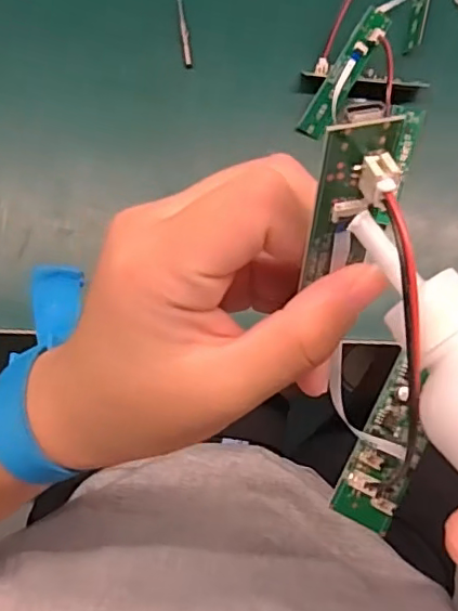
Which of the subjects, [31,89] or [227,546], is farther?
[31,89]

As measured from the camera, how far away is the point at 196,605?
10.60 inches

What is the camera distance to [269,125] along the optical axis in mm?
406

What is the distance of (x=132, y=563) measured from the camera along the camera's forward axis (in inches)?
11.52

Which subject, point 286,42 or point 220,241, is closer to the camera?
point 220,241

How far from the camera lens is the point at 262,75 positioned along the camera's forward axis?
0.411 meters

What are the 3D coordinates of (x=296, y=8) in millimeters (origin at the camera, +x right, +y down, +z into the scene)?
(46, -203, 416)

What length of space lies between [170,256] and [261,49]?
0.314 m

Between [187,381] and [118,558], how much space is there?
0.174 m

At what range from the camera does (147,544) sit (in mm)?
326

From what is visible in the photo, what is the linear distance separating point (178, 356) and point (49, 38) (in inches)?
12.93

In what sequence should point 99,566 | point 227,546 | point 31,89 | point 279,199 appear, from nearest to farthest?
point 279,199 < point 99,566 < point 227,546 < point 31,89

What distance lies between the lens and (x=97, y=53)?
0.410 meters

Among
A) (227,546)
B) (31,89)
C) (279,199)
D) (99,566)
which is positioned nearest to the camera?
(279,199)

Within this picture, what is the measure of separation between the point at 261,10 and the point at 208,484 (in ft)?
1.077

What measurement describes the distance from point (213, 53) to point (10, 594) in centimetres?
33.9

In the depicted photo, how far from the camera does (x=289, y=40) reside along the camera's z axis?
0.413 m

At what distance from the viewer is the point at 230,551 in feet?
1.123

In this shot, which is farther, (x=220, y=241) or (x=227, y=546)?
(x=227, y=546)

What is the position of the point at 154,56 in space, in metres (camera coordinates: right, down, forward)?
(-0.049, -0.165, 0.409)

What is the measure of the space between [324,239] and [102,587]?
0.201 metres

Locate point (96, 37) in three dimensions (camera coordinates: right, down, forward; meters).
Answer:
(-0.087, -0.177, 0.410)

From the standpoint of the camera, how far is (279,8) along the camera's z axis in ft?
1.365
